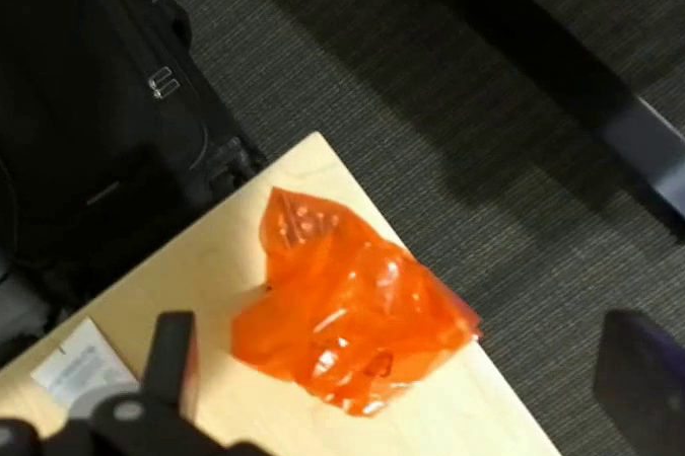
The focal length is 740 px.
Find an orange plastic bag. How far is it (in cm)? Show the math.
Position in the image: (354, 306)
Opposite edges: (264, 270), (446, 358)
Apparent size = √((446 - 264)² + (358 - 270)²) = 202 px
Actual size ≈ 11.8 cm
Depth = focal length · actual size / apparent size = 740 · 11.8 / 202 = 43.2 cm
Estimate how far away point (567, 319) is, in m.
1.196
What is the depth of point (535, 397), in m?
1.218
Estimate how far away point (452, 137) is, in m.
1.188
